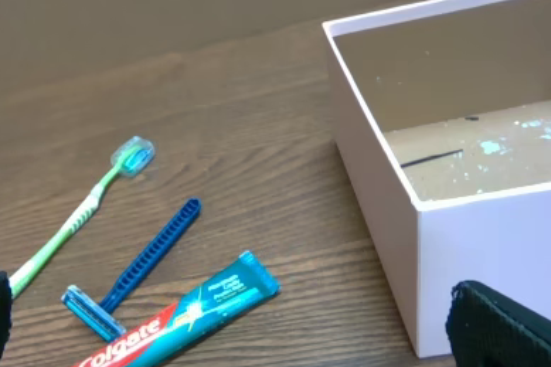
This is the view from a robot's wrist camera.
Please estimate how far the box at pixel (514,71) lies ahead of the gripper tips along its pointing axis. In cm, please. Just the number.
25.7
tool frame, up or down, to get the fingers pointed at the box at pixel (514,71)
down
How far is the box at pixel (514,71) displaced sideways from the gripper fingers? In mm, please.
right by 214
